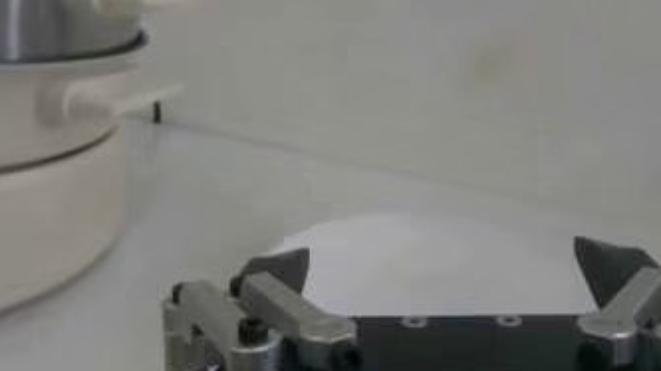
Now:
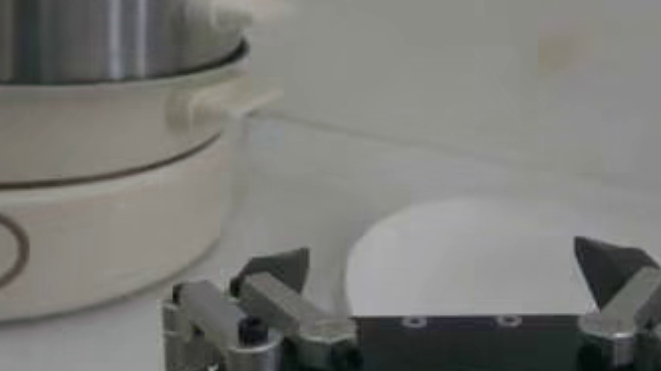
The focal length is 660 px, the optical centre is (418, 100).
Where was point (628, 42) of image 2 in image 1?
[561, 60]
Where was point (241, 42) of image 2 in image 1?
[139, 30]
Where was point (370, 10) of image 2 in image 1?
[295, 17]
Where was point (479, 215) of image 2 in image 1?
[402, 234]
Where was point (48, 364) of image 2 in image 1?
out of view
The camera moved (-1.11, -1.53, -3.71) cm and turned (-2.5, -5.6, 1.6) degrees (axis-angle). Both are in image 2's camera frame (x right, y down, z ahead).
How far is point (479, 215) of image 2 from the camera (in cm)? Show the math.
Same point in image 1: (402, 234)
Lens distortion: small
Without the rotation = (402, 234) rotated by (2.5, 5.6, -1.6) degrees = (470, 204)
Disparity in y = 204 - 215 = -11 px
Pixels from centre = 204 - 100 = 104 px
Depth = (focal length × move down - pixels from centre × move ahead) / disparity = (660 × (-1.53) - 104 × (-3.71)) / (-11) = (-1009.8 - (-385.84)) / (-11) = -623.96 / (-11) = 56.7 cm
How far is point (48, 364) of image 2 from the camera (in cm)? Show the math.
Same point in image 1: out of view, so can't triangulate
Estimated depth ≈ 36.2 cm
